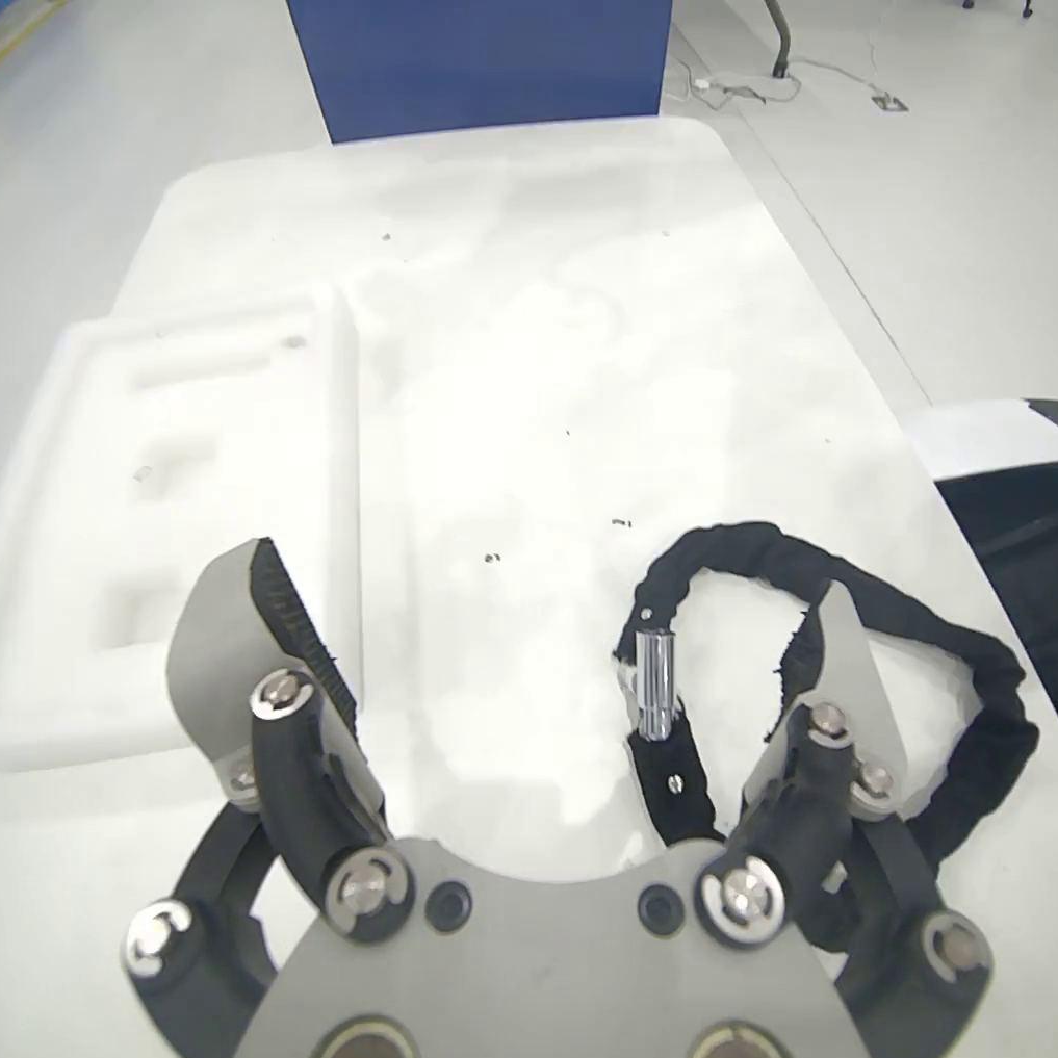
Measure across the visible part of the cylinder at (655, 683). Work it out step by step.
Real size ~ 4.9 cm
Edges: (655, 630), (655, 740)
Size in the image = 740 - 630 = 110 px
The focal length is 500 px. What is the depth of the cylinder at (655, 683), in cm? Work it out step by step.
Depth = focal length * real size / size in the image = 500 * 4.9 / 110 = 22.3 cm
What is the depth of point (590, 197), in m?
0.466
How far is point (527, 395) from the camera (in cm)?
35.3
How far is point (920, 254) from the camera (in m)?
1.422
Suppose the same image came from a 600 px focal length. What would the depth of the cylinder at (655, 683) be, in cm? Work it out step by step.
Depth = focal length * real size / size in the image = 600 * 4.9 / 110 = 26.7 cm
